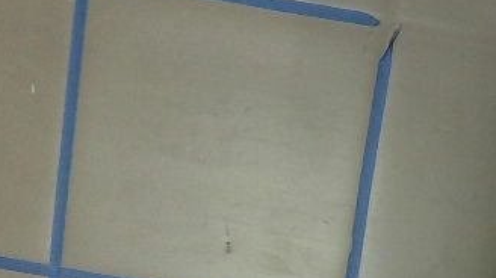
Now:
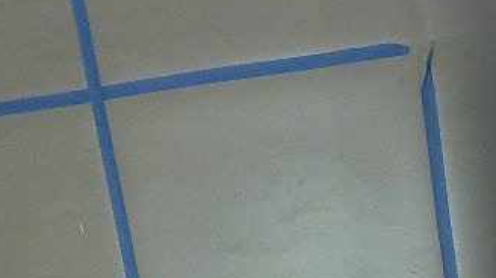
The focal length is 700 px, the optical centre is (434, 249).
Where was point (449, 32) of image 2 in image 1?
[420, 19]
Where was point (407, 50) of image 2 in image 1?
[377, 23]
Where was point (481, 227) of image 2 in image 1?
[397, 199]
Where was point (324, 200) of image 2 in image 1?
[265, 132]
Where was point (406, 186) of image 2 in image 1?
[341, 142]
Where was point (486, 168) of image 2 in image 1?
[416, 148]
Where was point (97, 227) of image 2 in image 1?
[47, 93]
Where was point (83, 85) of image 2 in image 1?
out of view
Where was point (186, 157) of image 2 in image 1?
[150, 55]
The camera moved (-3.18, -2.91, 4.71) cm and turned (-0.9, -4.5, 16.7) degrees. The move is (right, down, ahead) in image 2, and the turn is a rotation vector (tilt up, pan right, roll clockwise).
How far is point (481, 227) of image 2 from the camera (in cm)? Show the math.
In image 1: (397, 199)
Lens distortion: small
With the camera's turn undone = (397, 199) rotated by (0.9, 4.5, -16.7) degrees = (437, 193)
Parallax in x = 437 - 481 = -44 px
Pixels from centre = 437 - 434 = 3 px
Depth = (focal length * move right - pixels from centre * move ahead) / parallax = (700 * (-3.18) - 3 * 4.71) / (-44) = (-2226 - 14.13) / (-44) = -2240.13 / (-44) = 50.9 cm
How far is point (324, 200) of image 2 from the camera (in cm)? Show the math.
In image 1: (265, 132)
Lens distortion: small
With the camera's turn undone = (265, 132) rotated by (0.9, 4.5, -16.7) degrees = (294, 168)
Parallax in y = 168 - 200 = -32 px
Pixels from centre = 168 - 249 = -81 px
Depth = (focal length * move down - pixels from centre * move ahead) / parallax = (700 * (-2.91) - (-81) * 4.71) / (-32) = (-2037 - (-381.51)) / (-32) = -1655.49 / (-32) = 51.7 cm
